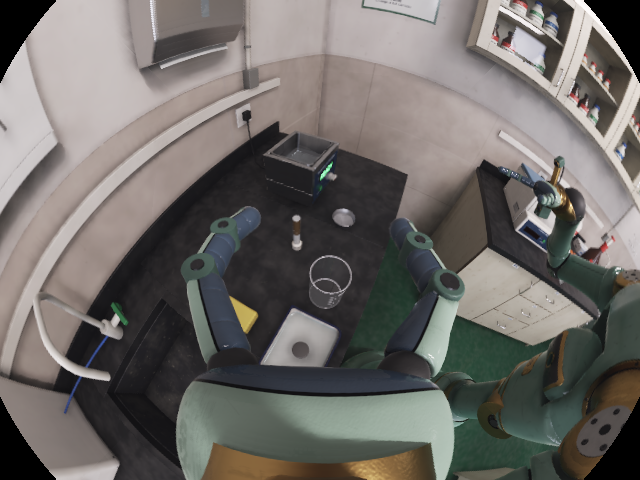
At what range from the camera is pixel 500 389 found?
22.1 cm

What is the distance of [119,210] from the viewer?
418 mm

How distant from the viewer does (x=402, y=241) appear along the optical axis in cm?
8.1

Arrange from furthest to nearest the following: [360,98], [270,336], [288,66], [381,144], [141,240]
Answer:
[381,144] → [360,98] → [288,66] → [141,240] → [270,336]

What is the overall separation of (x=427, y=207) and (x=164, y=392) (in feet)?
6.376

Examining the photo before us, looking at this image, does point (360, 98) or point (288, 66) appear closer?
point (288, 66)

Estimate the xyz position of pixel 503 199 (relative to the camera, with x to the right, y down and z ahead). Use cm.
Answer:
(108.5, -23.9, 92.8)

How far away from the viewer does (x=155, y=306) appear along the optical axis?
47.6 cm

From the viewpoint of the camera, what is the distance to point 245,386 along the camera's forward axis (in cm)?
2.7

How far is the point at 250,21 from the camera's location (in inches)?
18.13

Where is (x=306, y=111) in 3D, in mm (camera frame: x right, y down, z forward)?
(-86, -816, 1194)

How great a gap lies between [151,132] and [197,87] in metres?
0.206

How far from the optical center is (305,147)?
0.750 meters

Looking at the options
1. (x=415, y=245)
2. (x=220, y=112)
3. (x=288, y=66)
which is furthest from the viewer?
(x=288, y=66)

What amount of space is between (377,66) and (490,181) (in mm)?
985

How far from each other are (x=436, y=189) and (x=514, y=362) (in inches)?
66.13

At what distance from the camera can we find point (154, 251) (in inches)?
22.66

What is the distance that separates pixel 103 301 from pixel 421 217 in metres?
2.013

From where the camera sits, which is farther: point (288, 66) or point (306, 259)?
point (288, 66)

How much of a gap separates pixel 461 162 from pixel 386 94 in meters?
0.659

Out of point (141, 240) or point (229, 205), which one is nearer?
point (141, 240)

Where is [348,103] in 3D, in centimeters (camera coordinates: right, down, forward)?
(19.0, -90.9, 122.4)

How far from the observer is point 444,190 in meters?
1.371
